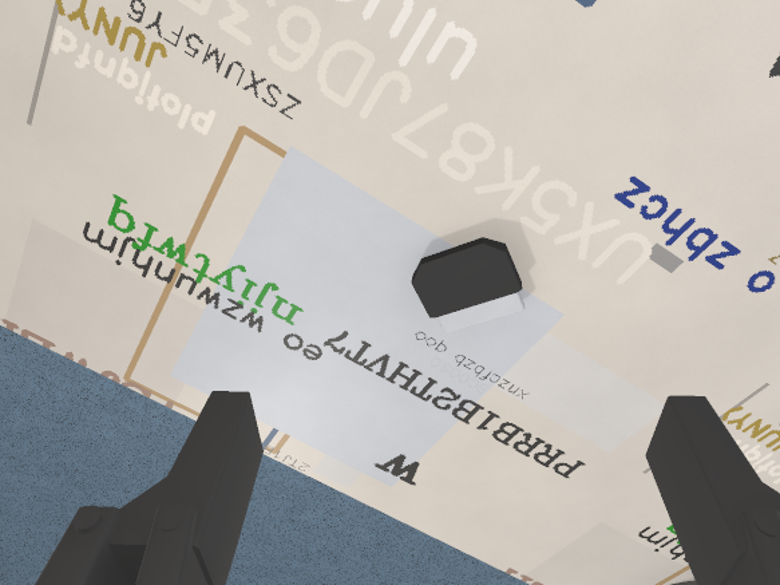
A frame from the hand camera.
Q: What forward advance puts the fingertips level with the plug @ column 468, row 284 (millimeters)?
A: 84 millimeters
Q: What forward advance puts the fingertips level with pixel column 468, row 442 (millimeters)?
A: 84 millimeters
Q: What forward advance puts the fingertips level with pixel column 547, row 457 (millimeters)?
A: 80 millimeters
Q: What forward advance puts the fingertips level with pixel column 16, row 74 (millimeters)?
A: 113 millimeters
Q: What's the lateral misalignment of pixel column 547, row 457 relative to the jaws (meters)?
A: right: 0.053 meters
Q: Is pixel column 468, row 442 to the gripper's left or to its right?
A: right
